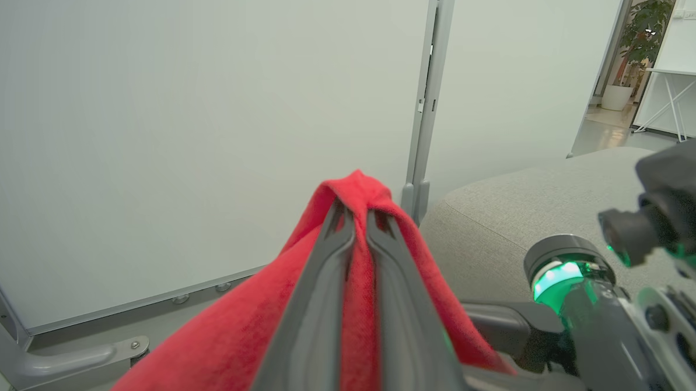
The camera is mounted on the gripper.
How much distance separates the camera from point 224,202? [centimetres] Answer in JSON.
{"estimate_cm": 63.4}

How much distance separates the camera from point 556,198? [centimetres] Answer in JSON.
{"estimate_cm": 55.2}

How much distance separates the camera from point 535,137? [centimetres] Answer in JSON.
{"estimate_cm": 113.0}

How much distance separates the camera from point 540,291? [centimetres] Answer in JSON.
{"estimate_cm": 15.7}

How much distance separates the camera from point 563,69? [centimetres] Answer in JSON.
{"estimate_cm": 103.6}

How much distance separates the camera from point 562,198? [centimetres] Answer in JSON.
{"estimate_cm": 55.2}

